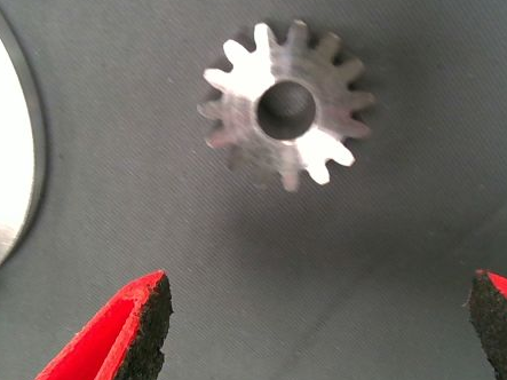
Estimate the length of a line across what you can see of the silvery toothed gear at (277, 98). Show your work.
Actual span ~ 4.1 cm
Edges: (206, 70), (367, 134)
Apparent span = sqrt((367 - 206)**2 + (134 - 70)**2) = 173 px
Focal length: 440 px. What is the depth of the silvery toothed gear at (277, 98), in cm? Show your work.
Depth = focal length * actual span / apparent span = 440 * 4.1 / 173 = 10.4 cm
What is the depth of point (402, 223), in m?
0.144
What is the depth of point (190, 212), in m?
0.141
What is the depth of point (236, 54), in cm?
10.0
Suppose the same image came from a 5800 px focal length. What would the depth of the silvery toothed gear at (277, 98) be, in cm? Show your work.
Depth = focal length * actual span / apparent span = 5800 * 4.1 / 173 = 137.5 cm
